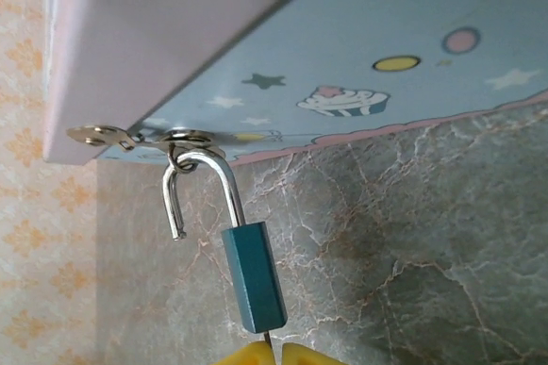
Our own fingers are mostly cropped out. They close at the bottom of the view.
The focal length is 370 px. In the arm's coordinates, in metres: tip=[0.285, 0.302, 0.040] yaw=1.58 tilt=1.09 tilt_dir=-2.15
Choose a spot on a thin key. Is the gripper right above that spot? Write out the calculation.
Thin key: pixel (269, 340)
Where the gripper would land: (355, 347)
Offset right in the picture ≈ 0.000 m
Offset up in the picture ≈ 0.006 m
Picture right, in the arm's axes = (cos(yaw), sin(yaw)) = (cos(1.58), sin(1.58)) = (-0.009, 1.000)
Picture up, in the arm's axes = (-sin(yaw), cos(yaw)) = (-1.000, -0.009)
Move = offset right * picture right + offset up * picture up = 0.000 * (-0.009, 1.000) + 0.006 * (-1.000, -0.009) = (-0.006, 0.000) m
Goal = tip + move = (0.285, 0.302) + (-0.006, 0.000) = (0.279, 0.302) m
Length of the move = sqrt((-0.006)^2 + 0.000^2) = 0.006 m
Lined up (within 0.02 m)? 0.006 < 0.02, so yes
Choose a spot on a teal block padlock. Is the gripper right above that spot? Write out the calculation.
Teal block padlock: pixel (255, 275)
Where the gripper would land: (355, 347)
Offset right in the picture ≈ 0.005 m (measured in the arm's xy plane; from this camera angle, the point appears left of the landing spot)
Offset up in the picture ≈ 0.023 m
Picture right, in the arm's axes = (cos(yaw), sin(yaw)) = (cos(1.58), sin(1.58)) = (-0.009, 1.000)
Picture up, in the arm's axes = (-sin(yaw), cos(yaw)) = (-1.000, -0.009)
Move = offset right * picture right + offset up * picture up = 0.005 * (-0.009, 1.000) + 0.023 * (-1.000, -0.009) = (-0.023, 0.005) m
Goal = tip + move = (0.285, 0.302) + (-0.023, 0.005) = (0.262, 0.307) m
Length of the move = sqrt((-0.023)^2 + 0.005^2) = 0.024 m
Lined up (within 0.02 m)? 0.024 >= 0.02, so no
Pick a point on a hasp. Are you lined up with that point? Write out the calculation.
Hasp: pixel (191, 137)
Where the gripper would land: (355, 347)
Offset right in the picture ≈ -0.011 m
Offset up in the picture ≈ 0.057 m
Picture right, in the arm's axes = (cos(yaw), sin(yaw)) = (cos(1.58), sin(1.58)) = (-0.009, 1.000)
Picture up, in the arm's axes = (-sin(yaw), cos(yaw)) = (-1.000, -0.009)
Move = offset right * picture right + offset up * picture up = -0.011 * (-0.009, 1.000) + 0.057 * (-1.000, -0.009) = (-0.057, -0.012) m
Goal = tip + move = (0.285, 0.302) + (-0.057, -0.012) = (0.228, 0.290) m
Length of the move = sqrt((-0.057)^2 + (-0.012)^2) = 0.058 m
Lined up (within 0.02 m)? 0.058 >= 0.02, so no
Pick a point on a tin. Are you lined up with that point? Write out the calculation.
Tin: pixel (354, 57)
Where the gripper would land: (355, 347)
Offset right in the picture ≈ 0.043 m
Offset up in the picture ≈ 0.057 m
Picture right, in the arm's axes = (cos(yaw), sin(yaw)) = (cos(1.58), sin(1.58)) = (-0.009, 1.000)
Picture up, in the arm's axes = (-sin(yaw), cos(yaw)) = (-1.000, -0.009)
Move = offset right * picture right + offset up * picture up = 0.043 * (-0.009, 1.000) + 0.057 * (-1.000, -0.009) = (-0.057, 0.042) m
Goal = tip + move = (0.285, 0.302) + (-0.057, 0.042) = (0.228, 0.344) m
Length of the move = sqrt((-0.057)^2 + 0.042^2) = 0.071 m
Lined up (within 0.02 m)? 0.071 >= 0.02, so no
